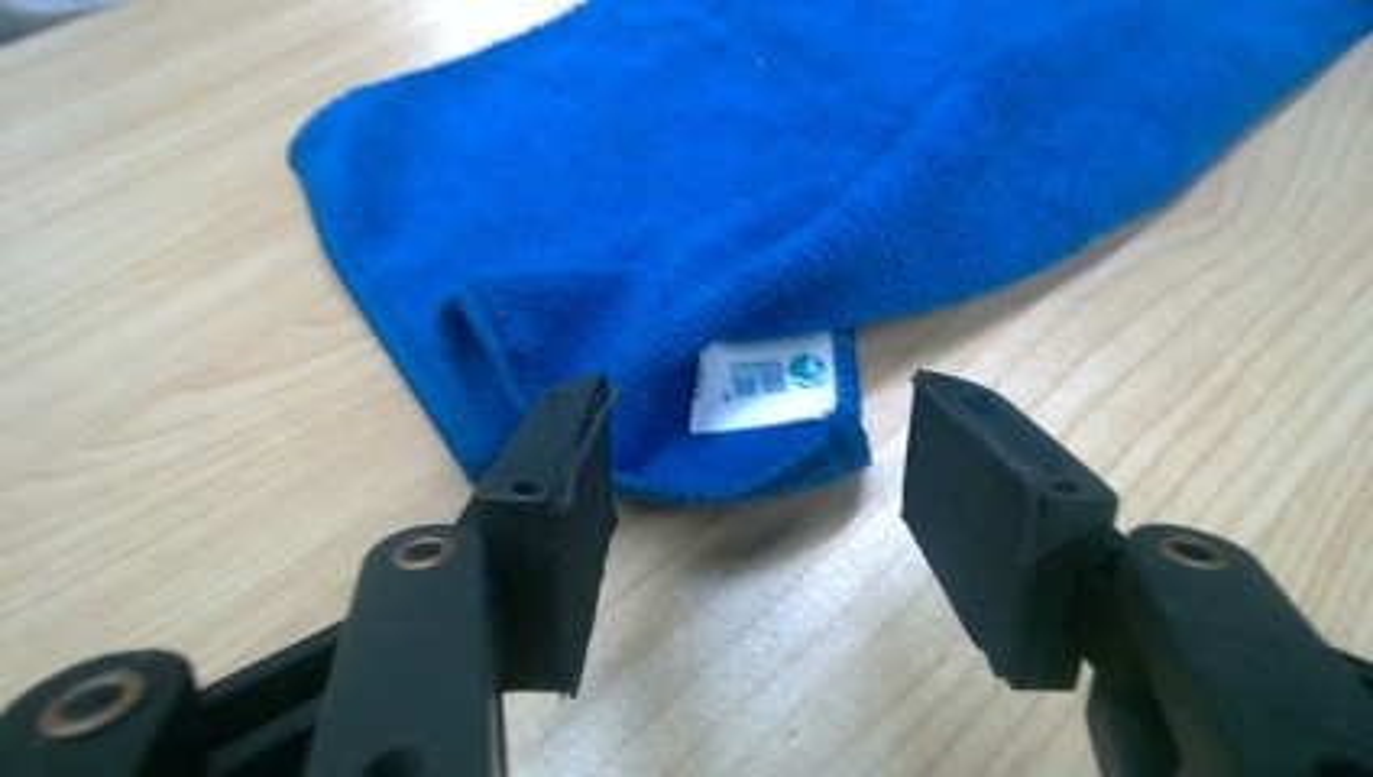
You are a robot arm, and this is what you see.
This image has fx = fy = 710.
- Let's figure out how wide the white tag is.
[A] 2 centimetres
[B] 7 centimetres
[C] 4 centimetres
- A
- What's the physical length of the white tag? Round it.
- 3 centimetres
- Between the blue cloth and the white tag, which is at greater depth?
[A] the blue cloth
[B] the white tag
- A
